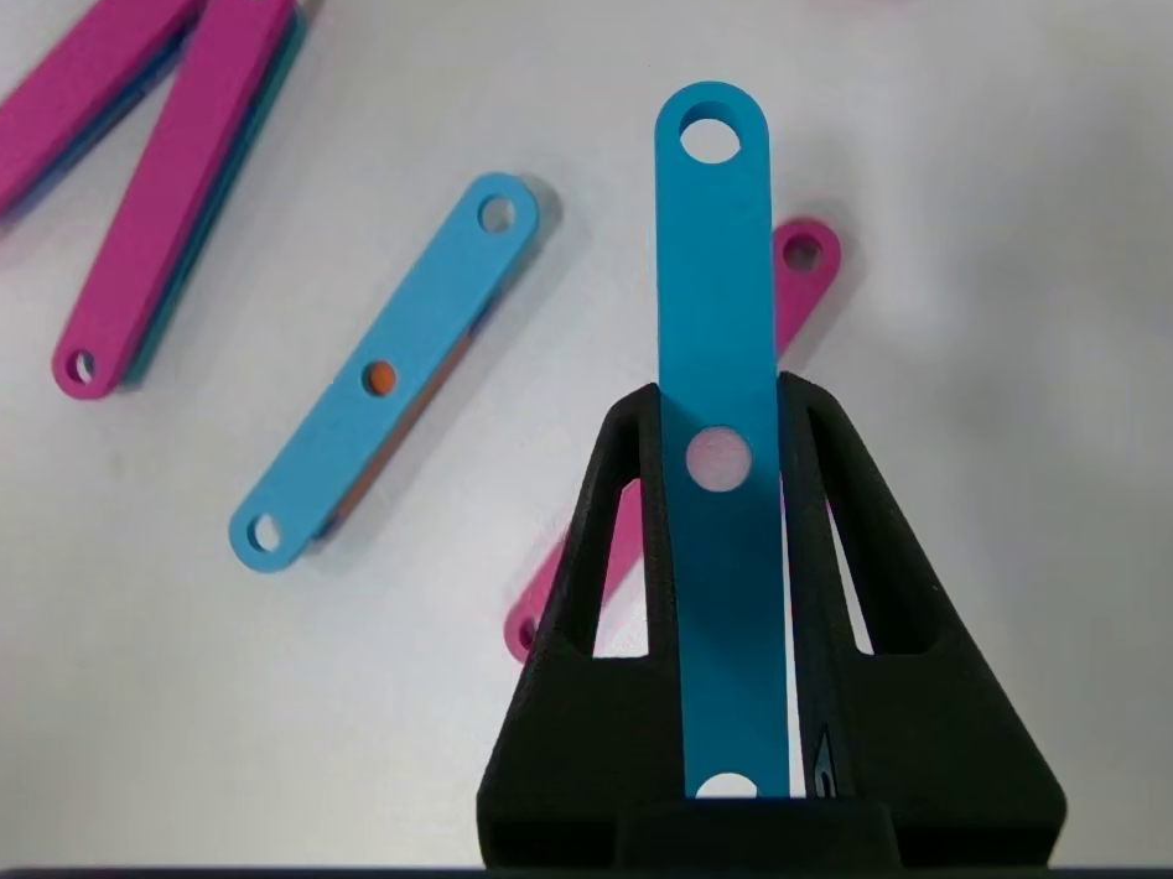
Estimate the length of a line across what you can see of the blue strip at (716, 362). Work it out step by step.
True size ≈ 10.7 cm
Edges: (707, 83), (731, 772)
Size in pixels = √((731 − 707)² + (772 − 83)²) = 689 px
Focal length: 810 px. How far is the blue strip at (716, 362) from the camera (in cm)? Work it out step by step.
Depth = focal length × true size ÷ size in pixels = 810 × 10.7 ÷ 689 = 12.6 cm
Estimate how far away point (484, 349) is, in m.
0.207
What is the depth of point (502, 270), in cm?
19.3
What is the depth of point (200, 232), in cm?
21.7
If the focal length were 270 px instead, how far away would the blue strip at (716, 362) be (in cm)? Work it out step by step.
Depth = focal length × true size ÷ size in pixels = 270 × 10.7 ÷ 689 = 4.2 cm
